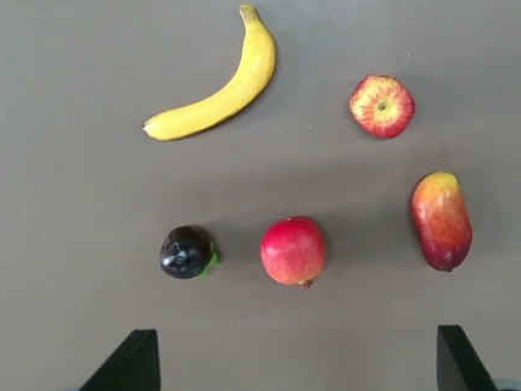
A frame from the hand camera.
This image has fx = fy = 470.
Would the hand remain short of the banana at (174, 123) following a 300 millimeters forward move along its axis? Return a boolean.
true

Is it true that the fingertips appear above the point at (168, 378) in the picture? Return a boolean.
true

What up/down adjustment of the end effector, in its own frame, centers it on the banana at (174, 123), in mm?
up: 69 millimeters

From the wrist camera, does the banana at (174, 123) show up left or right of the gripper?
left

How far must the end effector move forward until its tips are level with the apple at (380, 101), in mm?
350 millimeters

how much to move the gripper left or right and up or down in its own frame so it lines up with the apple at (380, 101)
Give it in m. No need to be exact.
right: 0.06 meters / up: 0.09 meters

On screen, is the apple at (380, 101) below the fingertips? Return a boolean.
false

